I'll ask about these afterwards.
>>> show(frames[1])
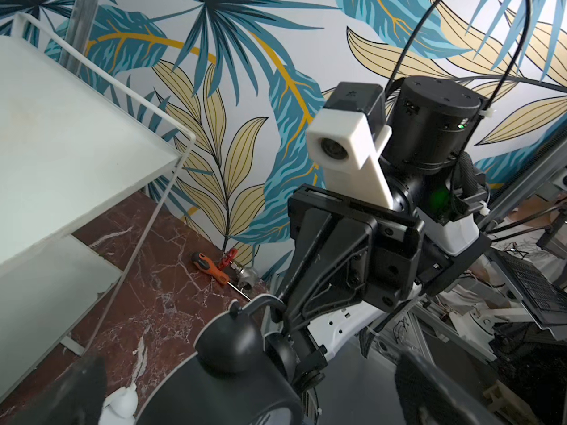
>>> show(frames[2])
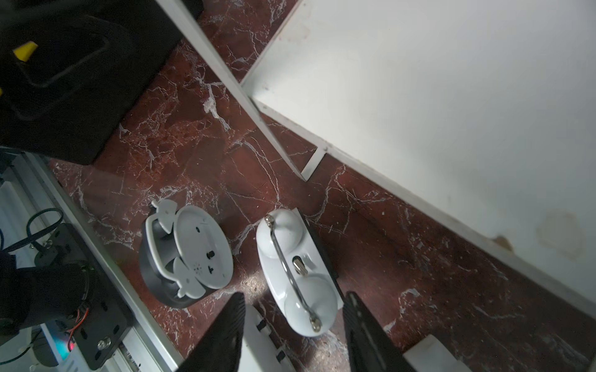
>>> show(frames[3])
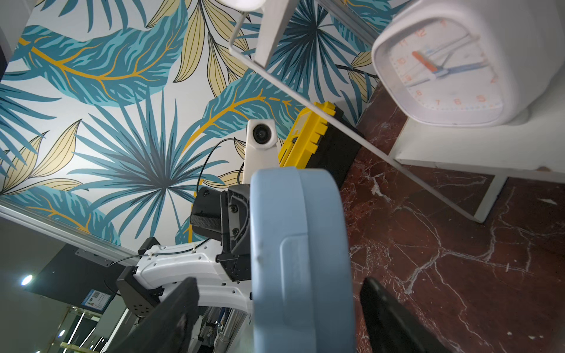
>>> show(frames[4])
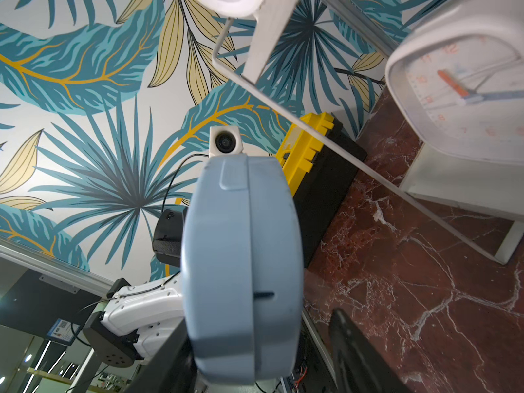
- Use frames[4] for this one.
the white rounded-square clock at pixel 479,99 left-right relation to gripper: Right
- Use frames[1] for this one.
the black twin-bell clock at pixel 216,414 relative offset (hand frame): 2 centimetres left, then 5 centimetres down, then 2 centimetres forward
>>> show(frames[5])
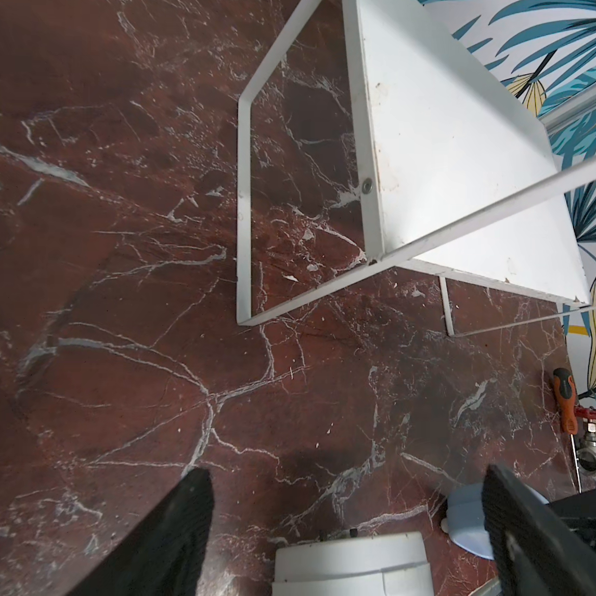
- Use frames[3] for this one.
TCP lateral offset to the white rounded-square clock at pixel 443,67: 12 centimetres right
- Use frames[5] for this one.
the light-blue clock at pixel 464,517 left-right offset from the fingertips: 11 centimetres right
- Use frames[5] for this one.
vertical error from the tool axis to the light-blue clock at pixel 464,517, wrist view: 26 centimetres down
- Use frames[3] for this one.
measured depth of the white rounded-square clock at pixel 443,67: 14 centimetres
